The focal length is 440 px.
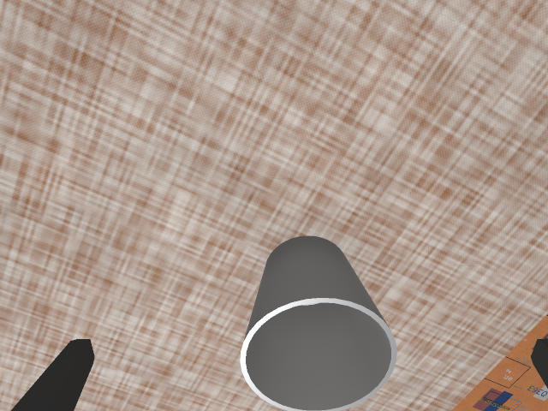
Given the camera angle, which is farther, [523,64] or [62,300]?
[62,300]

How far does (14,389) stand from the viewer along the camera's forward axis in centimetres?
36.8

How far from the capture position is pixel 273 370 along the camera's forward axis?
273 mm

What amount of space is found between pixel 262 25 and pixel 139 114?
0.296 feet

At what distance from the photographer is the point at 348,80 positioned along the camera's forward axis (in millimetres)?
259

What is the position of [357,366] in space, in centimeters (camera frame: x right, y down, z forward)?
(5.2, 10.0, 27.2)

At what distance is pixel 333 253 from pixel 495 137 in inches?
4.92

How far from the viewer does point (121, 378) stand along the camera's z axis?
36.4cm

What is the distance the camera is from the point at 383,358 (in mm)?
254

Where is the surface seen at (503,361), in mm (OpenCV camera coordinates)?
(847, 576, 1616)

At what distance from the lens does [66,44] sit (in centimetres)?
24.8

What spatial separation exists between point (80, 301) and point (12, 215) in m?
0.080

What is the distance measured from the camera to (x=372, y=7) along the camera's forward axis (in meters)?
0.242

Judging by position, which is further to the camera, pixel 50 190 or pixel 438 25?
pixel 50 190

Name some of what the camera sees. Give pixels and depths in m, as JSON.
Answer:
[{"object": "cup", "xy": [315, 336], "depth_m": 0.305}]

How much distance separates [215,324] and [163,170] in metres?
0.131

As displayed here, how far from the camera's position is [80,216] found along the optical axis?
0.974ft

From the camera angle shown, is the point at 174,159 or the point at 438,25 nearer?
the point at 438,25
